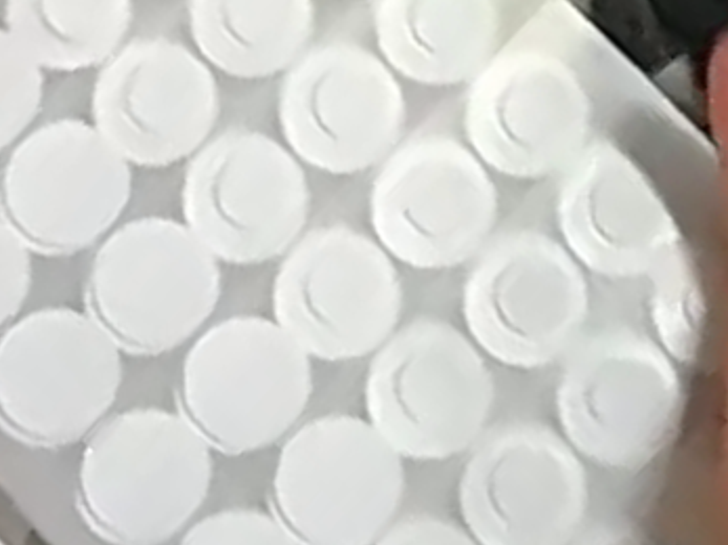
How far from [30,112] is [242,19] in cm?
5.1

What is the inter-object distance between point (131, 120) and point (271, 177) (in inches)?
1.32

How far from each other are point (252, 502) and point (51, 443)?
4.5 cm

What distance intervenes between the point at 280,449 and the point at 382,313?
3.7 centimetres

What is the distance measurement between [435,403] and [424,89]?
0.227 ft

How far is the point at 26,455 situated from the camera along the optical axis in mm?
350

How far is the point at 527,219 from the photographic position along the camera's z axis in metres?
0.359

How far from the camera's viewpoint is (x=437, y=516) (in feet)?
1.156

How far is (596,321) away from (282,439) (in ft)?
0.238

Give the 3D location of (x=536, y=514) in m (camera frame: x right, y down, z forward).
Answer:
(0.036, 0.051, 0.352)

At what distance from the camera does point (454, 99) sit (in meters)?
0.362

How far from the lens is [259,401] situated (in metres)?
0.354

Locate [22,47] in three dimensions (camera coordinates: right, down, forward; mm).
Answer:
(-76, -50, 358)

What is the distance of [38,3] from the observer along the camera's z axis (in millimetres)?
358

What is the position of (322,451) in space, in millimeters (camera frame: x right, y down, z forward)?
(-9, 38, 353)

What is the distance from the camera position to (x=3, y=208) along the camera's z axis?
0.353 m

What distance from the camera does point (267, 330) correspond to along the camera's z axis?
35.4cm

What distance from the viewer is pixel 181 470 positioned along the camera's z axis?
13.83 inches
